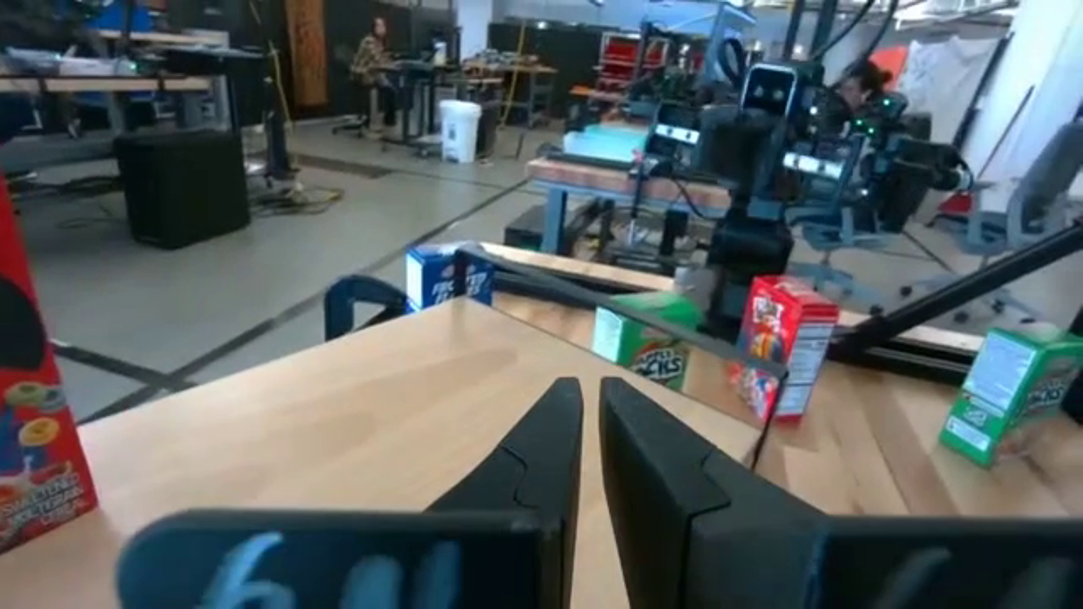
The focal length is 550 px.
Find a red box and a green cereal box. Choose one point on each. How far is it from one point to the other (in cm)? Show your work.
Red box: at (791, 318), depth ≈ 48.2 cm
Green cereal box: at (1028, 362), depth ≈ 44.8 cm
Gap across the image ≈ 18.6 cm
Depth gap = 48.2 - 44.8 = 3.4 cm
Distance = √(gap across the image² + depth gap²) = √(18.6² + 3.4²) = 18.9 cm
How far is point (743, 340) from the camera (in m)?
0.545
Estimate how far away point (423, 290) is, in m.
0.496
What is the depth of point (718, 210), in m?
1.676
